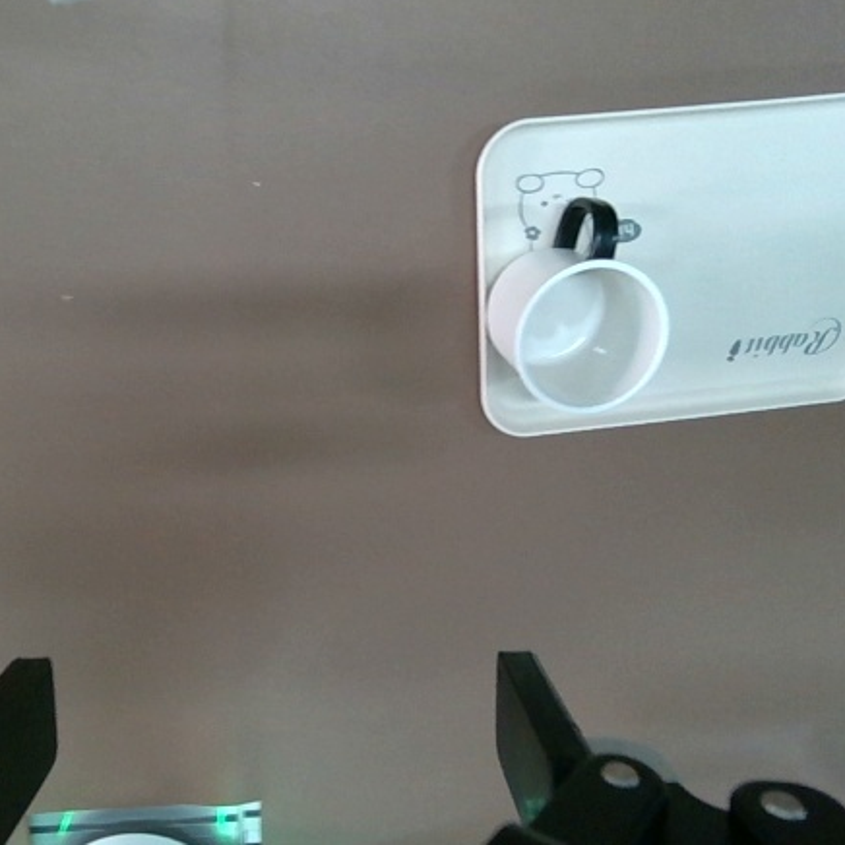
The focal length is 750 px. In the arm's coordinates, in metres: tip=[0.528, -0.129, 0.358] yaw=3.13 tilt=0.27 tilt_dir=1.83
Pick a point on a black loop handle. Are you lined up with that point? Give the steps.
Black loop handle: at (578, 210)
Spot straight below the gripper: (271, 302)
Offset right in the picture: about 0.195 m
Offset up in the picture: about 0.057 m
Picture right, in the arm's axes = (cos(yaw), sin(yaw)) = (cos(3.13), sin(3.13)) = (-1.000, 0.012)
Picture up, in the arm's axes = (-sin(yaw), cos(yaw)) = (-0.012, -1.000)
Move = offset right * picture right + offset up * picture up = 0.195 * (-1.000, 0.012) + 0.057 * (-0.012, -1.000) = (-0.196, -0.055) m
Target = tip + move = (0.528, -0.129) + (-0.196, -0.055) = (0.332, -0.184) m
Length of the move = sqrt((-0.196)^2 + (-0.055)^2) = 0.204 m
Lined up (within 0.02 m)? 0.204 >= 0.02, so no
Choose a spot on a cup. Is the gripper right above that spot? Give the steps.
Cup: at (578, 320)
Spot straight below the gripper: (271, 302)
Offset right in the picture: about 0.209 m
Offset up in the picture: about -0.019 m
Picture right, in the arm's axes = (cos(yaw), sin(yaw)) = (cos(3.13), sin(3.13)) = (-1.000, 0.012)
Picture up, in the arm's axes = (-sin(yaw), cos(yaw)) = (-0.012, -1.000)
Move = offset right * picture right + offset up * picture up = 0.209 * (-1.000, 0.012) + (-0.019) * (-0.012, -1.000) = (-0.209, 0.022) m
Target = tip + move = (0.528, -0.129) + (-0.209, 0.022) = (0.319, -0.107) m
Length of the move = sqrt((-0.209)^2 + 0.022^2) = 0.210 m
Lined up (within 0.02 m)? 0.210 >= 0.02, so no
